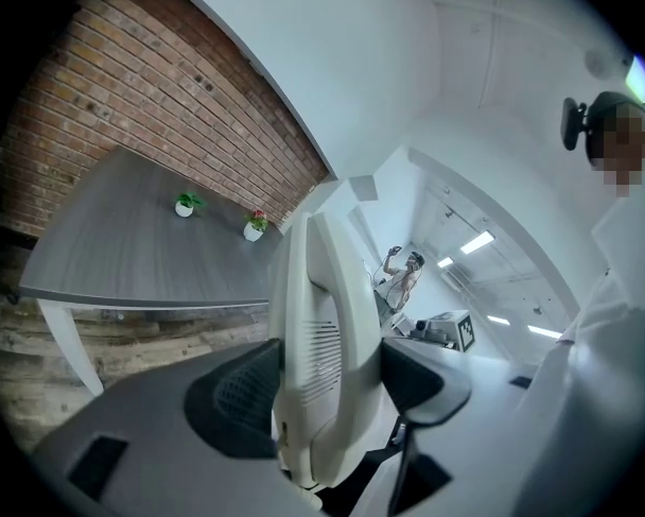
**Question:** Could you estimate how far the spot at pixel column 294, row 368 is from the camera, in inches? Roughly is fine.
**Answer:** The spot at pixel column 294, row 368 sits about 4in away.

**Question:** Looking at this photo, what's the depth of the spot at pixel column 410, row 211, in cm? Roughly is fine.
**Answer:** Maybe 318cm.

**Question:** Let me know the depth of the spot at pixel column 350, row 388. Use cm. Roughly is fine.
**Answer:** About 8cm.

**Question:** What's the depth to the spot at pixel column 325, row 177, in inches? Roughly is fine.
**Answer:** That's 54in.

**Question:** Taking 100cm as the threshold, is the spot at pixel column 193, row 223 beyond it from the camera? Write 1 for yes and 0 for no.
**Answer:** 0

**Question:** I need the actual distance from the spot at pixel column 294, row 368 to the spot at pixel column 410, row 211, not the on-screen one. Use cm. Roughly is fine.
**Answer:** About 381cm apart.

